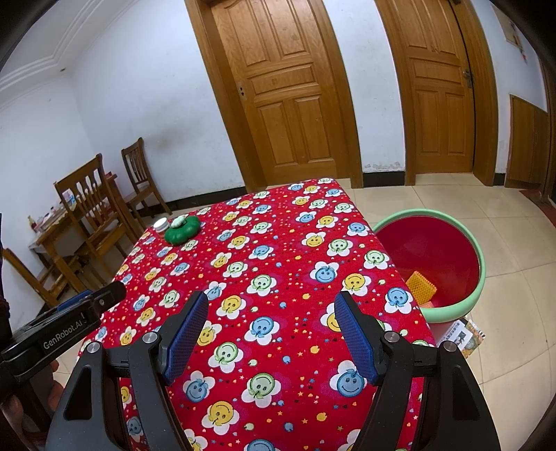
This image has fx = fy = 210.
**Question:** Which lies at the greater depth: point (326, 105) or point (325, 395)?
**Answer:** point (326, 105)

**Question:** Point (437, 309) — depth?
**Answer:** about 8 inches

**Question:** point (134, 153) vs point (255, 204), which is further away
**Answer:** point (134, 153)

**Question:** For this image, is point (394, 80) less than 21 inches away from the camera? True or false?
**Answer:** false

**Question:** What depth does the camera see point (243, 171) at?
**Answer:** about 69 inches

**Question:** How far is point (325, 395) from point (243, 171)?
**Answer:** about 70 inches

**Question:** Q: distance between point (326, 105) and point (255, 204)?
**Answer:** about 55 inches

